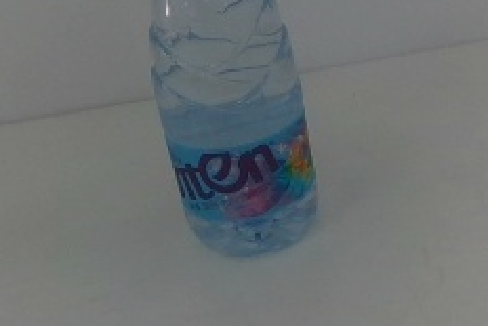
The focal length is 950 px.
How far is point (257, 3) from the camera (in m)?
0.408
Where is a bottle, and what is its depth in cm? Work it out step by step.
Pixel: (224, 68)
Opposite edges: (151, 80), (292, 52)
Size in pixels = √((292 − 151)² + (80 − 52)²) = 144 px
Actual size ≈ 6.4 cm
Depth = focal length × actual size ÷ size in pixels = 950 × 6.4 ÷ 144 = 42.2 cm
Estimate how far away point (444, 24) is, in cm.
63.6
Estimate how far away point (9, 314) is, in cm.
45.6
